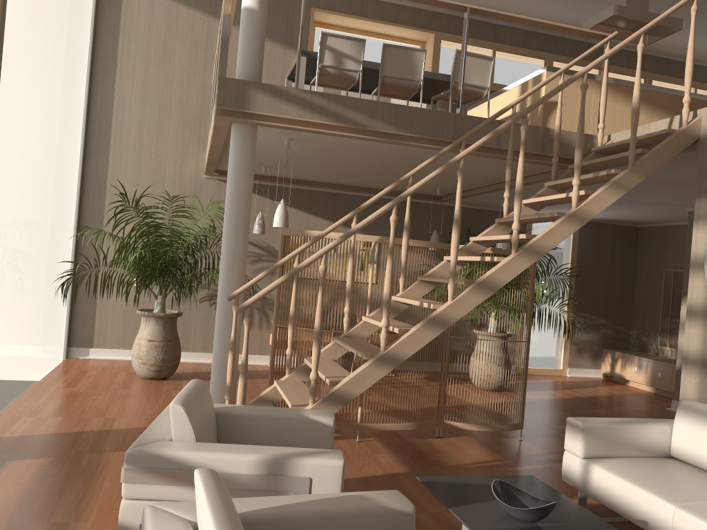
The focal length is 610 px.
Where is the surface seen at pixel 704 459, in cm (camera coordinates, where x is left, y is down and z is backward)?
(-199, 110, -346)

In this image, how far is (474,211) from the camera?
29.0 ft

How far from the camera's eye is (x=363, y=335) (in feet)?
15.3

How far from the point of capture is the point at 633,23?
6.87 metres

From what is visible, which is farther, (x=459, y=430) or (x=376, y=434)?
(x=459, y=430)

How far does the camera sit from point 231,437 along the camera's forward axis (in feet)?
10.4

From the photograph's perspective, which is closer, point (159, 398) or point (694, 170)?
point (694, 170)

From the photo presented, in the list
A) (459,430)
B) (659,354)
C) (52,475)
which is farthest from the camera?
(659,354)

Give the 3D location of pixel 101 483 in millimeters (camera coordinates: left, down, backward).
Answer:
(1469, 1276, -3575)

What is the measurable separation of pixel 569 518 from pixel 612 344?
288 inches

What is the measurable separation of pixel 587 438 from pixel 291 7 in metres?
6.70

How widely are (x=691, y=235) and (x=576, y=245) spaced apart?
217 centimetres

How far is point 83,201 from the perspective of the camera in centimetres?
749

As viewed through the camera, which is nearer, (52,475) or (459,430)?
(52,475)

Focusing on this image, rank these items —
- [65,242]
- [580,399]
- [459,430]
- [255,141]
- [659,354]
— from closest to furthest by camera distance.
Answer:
[255,141]
[459,430]
[65,242]
[580,399]
[659,354]

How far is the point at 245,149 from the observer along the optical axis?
4.68m

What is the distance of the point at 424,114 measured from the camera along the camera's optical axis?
4923mm

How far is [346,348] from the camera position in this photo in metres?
4.22

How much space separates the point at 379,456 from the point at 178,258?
330 centimetres

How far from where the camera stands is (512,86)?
7005mm

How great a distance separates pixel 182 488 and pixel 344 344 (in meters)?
1.96

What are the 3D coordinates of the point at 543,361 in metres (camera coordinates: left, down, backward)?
(-2.86, 1.45, -9.20)

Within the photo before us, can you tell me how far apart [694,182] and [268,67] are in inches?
206
